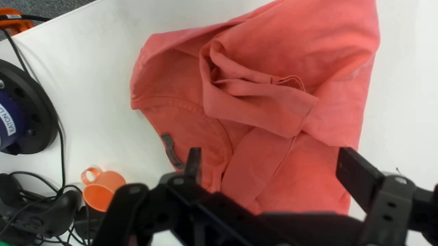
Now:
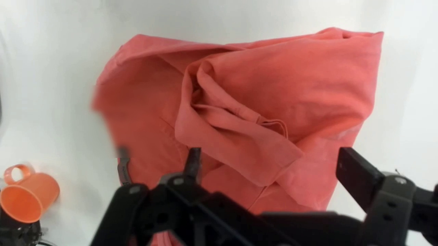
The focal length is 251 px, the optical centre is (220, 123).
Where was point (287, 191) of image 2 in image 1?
[315, 137]
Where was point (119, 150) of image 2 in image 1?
[162, 137]
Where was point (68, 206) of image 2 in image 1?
hidden
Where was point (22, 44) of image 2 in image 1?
[63, 70]
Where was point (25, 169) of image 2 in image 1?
[95, 171]
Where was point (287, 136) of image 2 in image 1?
[304, 87]
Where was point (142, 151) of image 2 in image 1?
[182, 134]
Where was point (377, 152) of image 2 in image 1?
[397, 81]
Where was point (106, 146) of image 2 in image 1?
[152, 136]
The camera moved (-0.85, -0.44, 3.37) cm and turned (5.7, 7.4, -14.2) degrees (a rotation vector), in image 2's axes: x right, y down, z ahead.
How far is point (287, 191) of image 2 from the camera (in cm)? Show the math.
Same point in image 1: (315, 137)
Lens distortion: small
Without the rotation = (315, 137) rotated by (-5.7, -7.4, 14.2) degrees = (272, 180)
Parallax in x = 272 − 287 = -15 px
Pixels from centre = 272 − 220 = 52 px
Depth = (focal length × move right − pixels from centre × move ahead) / parallax = (251 × (-0.85) − 52 × 3.37) / (-15) = (-213.35 − 175.24) / (-15) = -388.59 / (-15) = 25.9 cm
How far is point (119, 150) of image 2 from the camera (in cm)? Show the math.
Same point in image 1: (162, 137)
Lens distortion: small
Without the rotation = (162, 137) rotated by (-5.7, -7.4, 14.2) degrees = (121, 144)
Parallax in y = 144 − 150 = -6 px, too small to triangulate
Estimated depth ≈ 31.6 cm
